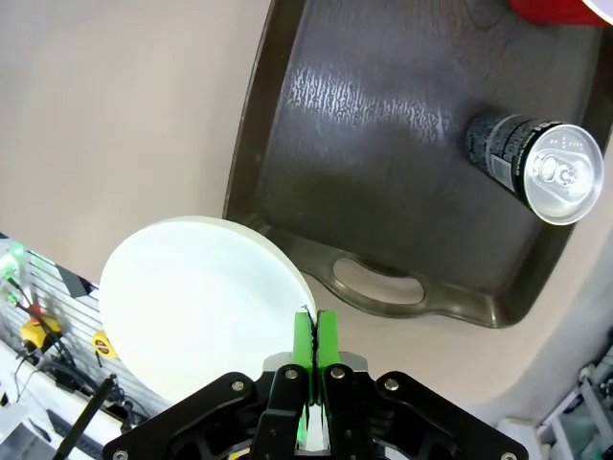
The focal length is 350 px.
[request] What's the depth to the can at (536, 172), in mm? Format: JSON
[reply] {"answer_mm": 141}
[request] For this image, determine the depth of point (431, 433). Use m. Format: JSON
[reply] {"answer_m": 0.082}
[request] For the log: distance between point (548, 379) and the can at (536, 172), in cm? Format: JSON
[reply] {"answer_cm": 185.8}
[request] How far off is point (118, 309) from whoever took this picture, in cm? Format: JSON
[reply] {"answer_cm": 17.0}
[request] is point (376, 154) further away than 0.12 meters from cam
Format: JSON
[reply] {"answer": true}
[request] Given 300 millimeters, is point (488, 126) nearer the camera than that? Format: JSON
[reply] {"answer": true}
